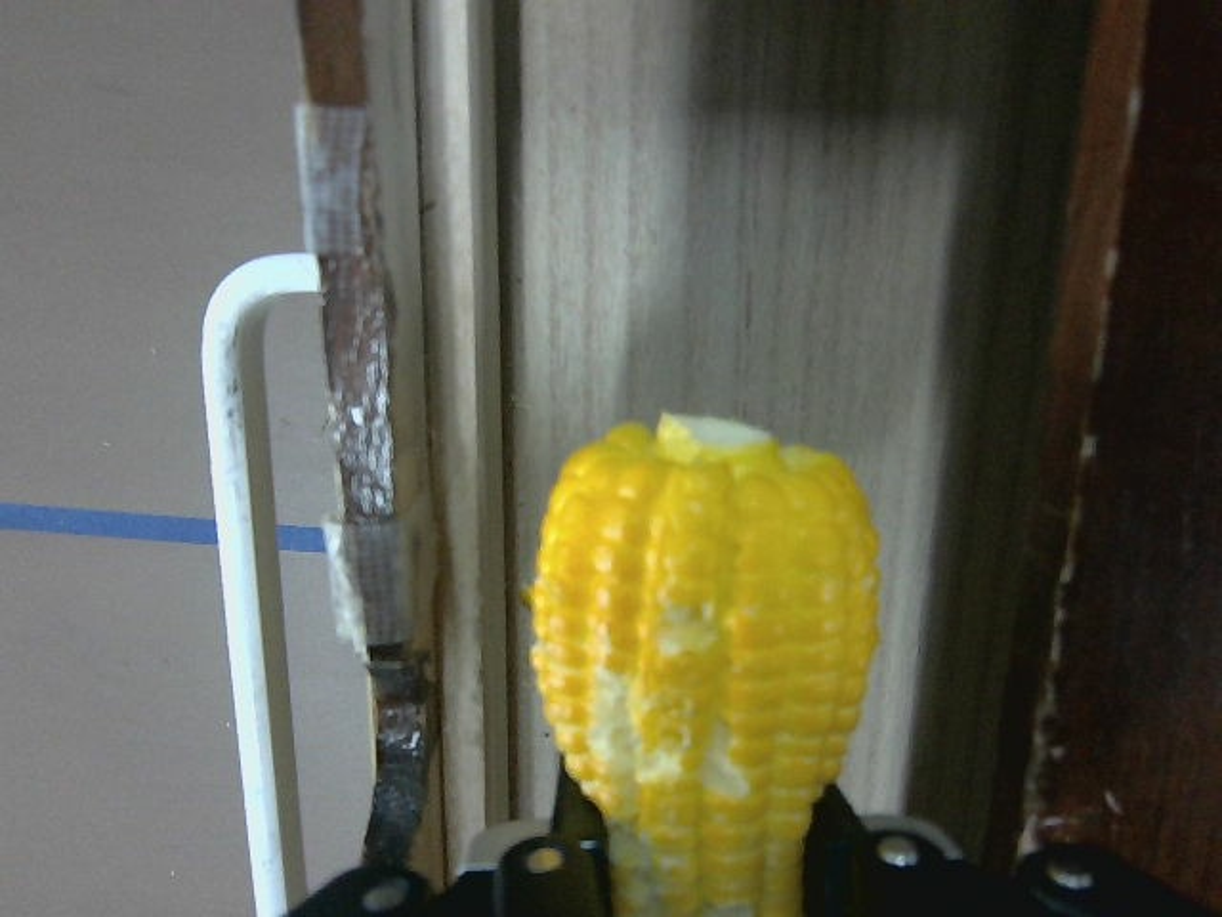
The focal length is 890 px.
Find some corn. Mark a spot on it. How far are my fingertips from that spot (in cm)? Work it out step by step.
Where the fingertips would meet: pixel (684, 779), depth ≈ 16.0 cm
Corn: pixel (701, 597), depth ≈ 10.8 cm
Forward = object depth − fingertip depth = 10.8 − 16.0 = -5.2 cm
Right of the fingertips ≈ -0.2 cm
Down from the fingertips ≈ -4.1 cm
Total distance = √(forward² + right² + down²) = √((-5.2)² + (-0.2)² + (-4.1)²) = 6.6 cm
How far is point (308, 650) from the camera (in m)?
0.35
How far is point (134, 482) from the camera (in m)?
0.33
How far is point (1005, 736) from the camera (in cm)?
13.7
